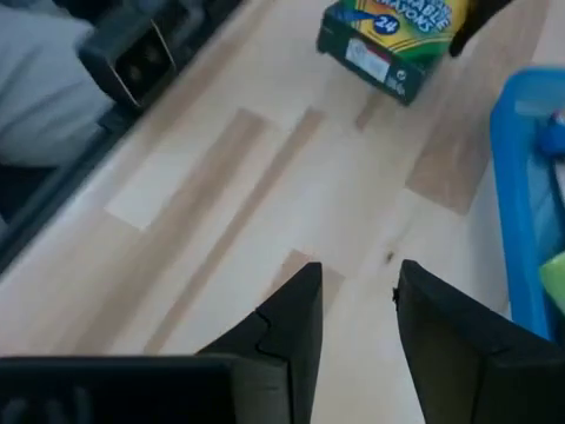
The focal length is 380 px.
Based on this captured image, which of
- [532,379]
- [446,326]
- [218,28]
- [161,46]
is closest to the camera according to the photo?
[532,379]

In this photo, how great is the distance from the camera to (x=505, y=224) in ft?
0.740

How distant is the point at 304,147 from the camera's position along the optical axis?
266mm

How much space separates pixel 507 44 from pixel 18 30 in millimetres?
569

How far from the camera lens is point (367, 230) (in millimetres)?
241

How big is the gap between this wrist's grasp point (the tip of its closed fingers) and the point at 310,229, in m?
0.136

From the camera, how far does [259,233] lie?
0.244 meters

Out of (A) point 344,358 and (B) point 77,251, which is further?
(B) point 77,251

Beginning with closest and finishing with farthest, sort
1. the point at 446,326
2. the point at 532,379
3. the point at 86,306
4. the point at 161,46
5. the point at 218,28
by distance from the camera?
the point at 532,379 < the point at 446,326 < the point at 86,306 < the point at 161,46 < the point at 218,28

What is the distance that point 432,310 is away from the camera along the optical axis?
0.075 m

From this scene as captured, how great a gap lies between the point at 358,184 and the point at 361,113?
57 millimetres

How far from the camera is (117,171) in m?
0.266

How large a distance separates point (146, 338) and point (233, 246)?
7.0cm

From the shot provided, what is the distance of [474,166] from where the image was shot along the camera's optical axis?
25.4cm

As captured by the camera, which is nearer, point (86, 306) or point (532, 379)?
point (532, 379)

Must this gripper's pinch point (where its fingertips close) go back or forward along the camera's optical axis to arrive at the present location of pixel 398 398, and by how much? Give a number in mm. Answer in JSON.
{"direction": "forward", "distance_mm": 96}

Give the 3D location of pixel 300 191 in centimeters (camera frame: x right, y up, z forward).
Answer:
(1.3, 1.4, 25.3)

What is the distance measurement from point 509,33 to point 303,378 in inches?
13.55

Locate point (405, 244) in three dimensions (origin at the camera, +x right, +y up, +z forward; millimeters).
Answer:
(78, -20, 235)

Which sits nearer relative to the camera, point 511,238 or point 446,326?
point 446,326

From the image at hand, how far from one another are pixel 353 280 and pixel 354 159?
84mm

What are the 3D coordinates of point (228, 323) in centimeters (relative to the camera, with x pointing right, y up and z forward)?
(-3.0, -6.4, 22.4)

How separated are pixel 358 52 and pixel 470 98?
0.346 feet

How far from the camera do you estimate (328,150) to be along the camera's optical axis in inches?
10.40

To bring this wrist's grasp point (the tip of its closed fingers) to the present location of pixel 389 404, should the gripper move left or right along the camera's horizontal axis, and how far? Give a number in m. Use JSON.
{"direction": "right", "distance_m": 0.035}

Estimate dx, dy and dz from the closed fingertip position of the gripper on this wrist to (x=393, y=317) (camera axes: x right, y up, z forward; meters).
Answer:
(0.043, -0.043, 0.112)

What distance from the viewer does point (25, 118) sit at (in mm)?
526
